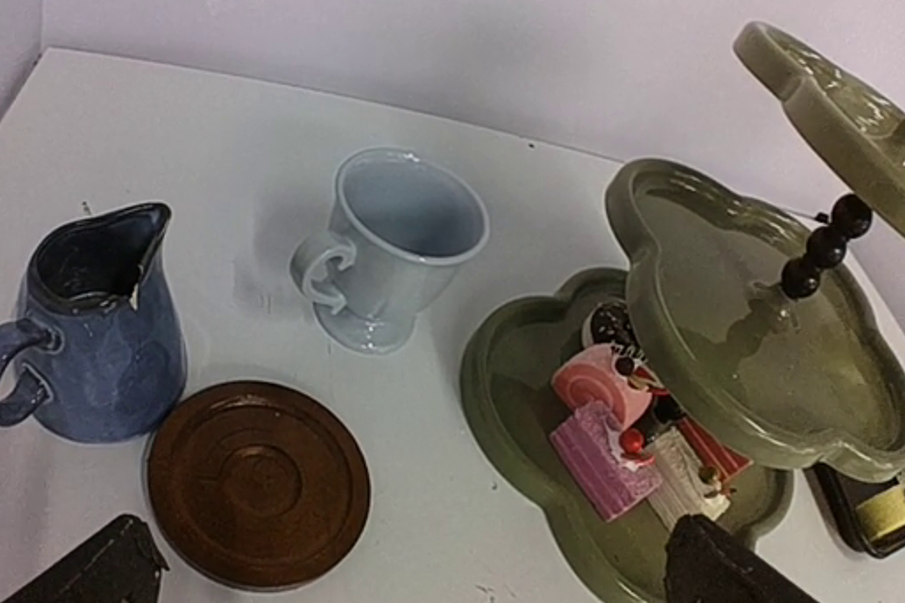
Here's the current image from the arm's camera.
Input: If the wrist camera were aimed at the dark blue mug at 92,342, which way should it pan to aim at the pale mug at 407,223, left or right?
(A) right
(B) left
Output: A
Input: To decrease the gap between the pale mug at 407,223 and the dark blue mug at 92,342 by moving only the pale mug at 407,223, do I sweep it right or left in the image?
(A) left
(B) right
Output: A
